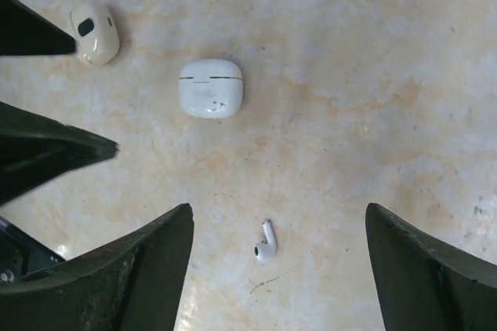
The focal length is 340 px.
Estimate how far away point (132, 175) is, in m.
0.324
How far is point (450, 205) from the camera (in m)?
0.225
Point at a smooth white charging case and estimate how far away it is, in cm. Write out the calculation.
Position in the image: (211, 89)
Edge pixels: (211, 59), (211, 118)
Size in pixels = 118 - 59 = 59 px
Actual size ≈ 4.4 cm
Depth = focal length × actual size / size in pixels = 340 × 4.4 / 59 = 25.4 cm
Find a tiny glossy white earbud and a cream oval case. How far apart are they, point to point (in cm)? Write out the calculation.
Tiny glossy white earbud: pixel (265, 241), depth ≈ 27.9 cm
Cream oval case: pixel (96, 31), depth ≈ 29.2 cm
Difference across the image ≈ 23.2 cm
Depth difference = 29.2 - 27.9 = 1.3 cm
Straight-line distance = √(difference across the image² + depth difference²) = √(23.2² + 1.3²) = 23.2 cm
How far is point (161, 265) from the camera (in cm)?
10.8
